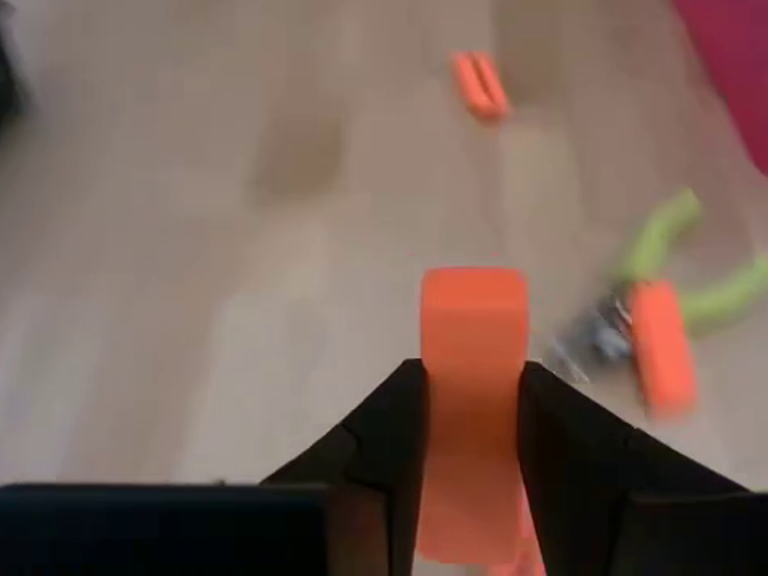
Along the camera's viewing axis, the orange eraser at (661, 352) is 23.4 cm out.
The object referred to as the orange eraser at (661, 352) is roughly 6.0 cm long.
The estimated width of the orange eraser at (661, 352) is 2.4 cm.
